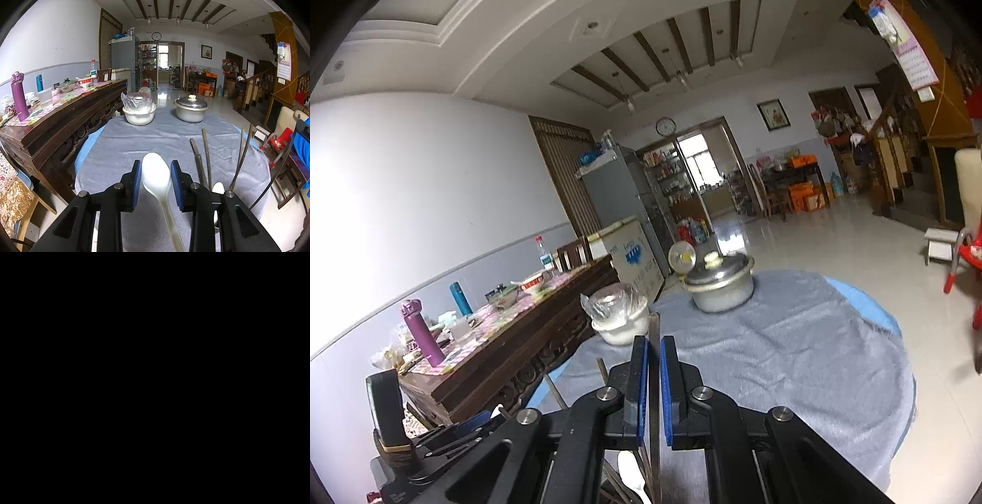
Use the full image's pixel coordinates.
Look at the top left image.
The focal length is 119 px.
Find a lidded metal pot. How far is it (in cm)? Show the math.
Position in the image: (190, 110)
Edge pixels: (189, 94), (195, 123)
Apparent size = √((195 − 189)² + (123 − 94)²) = 30 px
Physical size ≈ 16.8 cm
Distance = focal length × physical size / apparent size = 119 × 16.8 / 30 = 66.6 cm
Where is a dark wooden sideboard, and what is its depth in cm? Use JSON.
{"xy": [64, 116], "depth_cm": 33.3}
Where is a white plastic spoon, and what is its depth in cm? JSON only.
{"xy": [156, 170], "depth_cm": 11.4}
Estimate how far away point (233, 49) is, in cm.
328.6
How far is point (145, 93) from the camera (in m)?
0.609
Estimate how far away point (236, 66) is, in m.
3.690
